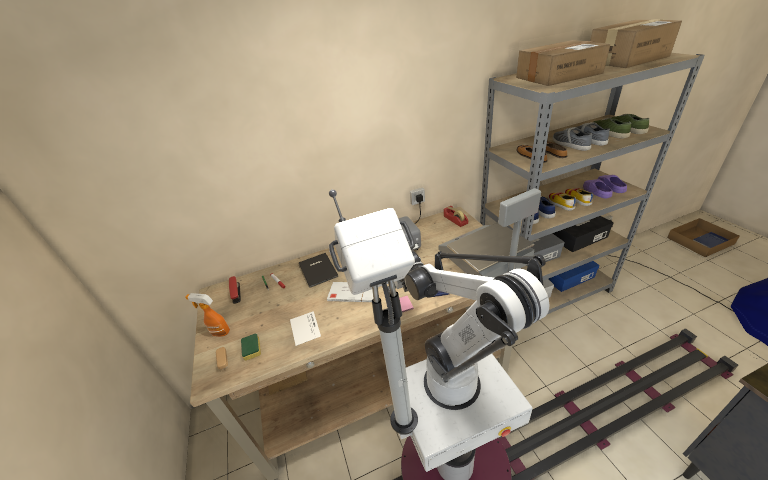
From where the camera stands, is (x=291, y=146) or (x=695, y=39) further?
(x=695, y=39)

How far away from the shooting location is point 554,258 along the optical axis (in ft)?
7.189

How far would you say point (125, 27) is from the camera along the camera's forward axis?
3.728 ft

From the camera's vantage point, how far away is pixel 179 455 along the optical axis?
184.6cm

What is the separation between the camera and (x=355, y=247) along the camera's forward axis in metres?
0.694

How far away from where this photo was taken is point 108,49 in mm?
1149

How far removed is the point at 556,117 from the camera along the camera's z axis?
1.997m

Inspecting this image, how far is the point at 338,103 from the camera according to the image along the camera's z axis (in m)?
1.510

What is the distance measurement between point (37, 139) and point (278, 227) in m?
0.903

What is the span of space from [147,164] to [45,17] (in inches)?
19.78

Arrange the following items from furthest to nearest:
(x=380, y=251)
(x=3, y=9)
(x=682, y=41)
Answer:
(x=682, y=41)
(x=3, y=9)
(x=380, y=251)

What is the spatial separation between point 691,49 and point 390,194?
2073 mm

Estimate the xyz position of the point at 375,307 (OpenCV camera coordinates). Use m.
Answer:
(-0.019, 0.151, 0.770)

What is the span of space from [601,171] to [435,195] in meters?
1.216

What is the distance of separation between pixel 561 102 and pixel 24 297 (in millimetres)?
2567

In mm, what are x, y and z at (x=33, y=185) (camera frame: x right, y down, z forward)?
(-1288, -200, 1267)

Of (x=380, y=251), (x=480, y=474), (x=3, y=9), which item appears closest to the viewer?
(x=380, y=251)

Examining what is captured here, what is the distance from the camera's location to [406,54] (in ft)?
4.945

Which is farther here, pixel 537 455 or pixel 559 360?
pixel 559 360

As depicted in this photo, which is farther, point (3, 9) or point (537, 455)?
point (537, 455)

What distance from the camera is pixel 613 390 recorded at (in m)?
1.947

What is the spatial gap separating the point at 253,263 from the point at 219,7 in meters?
1.096

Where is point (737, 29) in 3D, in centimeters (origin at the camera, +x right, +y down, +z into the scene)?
(221.3, -131.8, 215.8)
